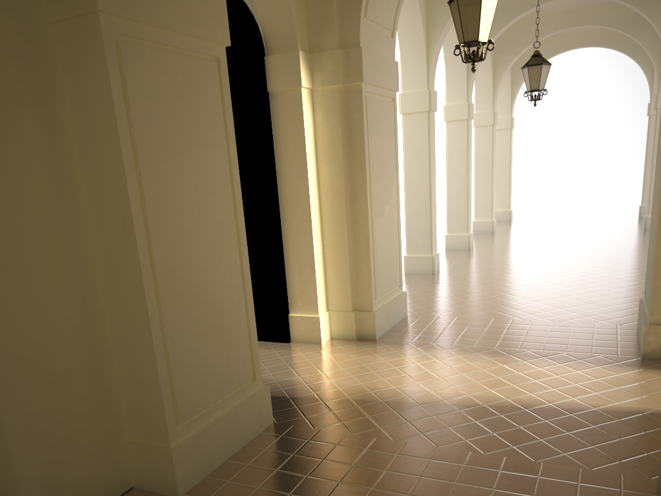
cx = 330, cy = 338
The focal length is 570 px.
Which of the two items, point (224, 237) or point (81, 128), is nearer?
point (81, 128)

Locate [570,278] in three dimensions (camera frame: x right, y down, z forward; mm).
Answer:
(4956, -1230, 11683)

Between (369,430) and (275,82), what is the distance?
4.91m

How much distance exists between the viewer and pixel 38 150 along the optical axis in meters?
3.85

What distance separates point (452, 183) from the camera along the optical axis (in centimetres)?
1619

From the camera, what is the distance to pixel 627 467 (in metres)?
4.60

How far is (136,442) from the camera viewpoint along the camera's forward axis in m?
4.73

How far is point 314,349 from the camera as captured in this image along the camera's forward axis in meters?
8.27

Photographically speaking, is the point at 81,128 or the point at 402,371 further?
the point at 402,371

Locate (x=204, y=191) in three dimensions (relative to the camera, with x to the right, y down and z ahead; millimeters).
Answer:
(-1057, -1234, 4757)

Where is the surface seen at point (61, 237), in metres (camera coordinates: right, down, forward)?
(-1.93, -0.72, 4.05)

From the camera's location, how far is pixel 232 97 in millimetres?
7855

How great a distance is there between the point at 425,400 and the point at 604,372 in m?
2.22

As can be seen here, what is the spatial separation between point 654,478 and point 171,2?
17.0 feet

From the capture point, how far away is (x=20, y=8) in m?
3.67

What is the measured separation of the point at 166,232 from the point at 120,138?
75cm

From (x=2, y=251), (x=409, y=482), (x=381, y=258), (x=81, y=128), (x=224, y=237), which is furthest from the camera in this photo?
(x=381, y=258)

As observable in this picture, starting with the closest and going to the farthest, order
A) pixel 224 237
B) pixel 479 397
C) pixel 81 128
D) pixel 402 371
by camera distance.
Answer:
pixel 81 128 < pixel 224 237 < pixel 479 397 < pixel 402 371

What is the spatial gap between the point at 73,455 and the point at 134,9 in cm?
323

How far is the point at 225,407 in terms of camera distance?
5.22 meters

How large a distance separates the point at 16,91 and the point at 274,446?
11.4 ft

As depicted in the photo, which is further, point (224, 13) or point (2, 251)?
point (224, 13)

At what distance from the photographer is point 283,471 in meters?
4.94
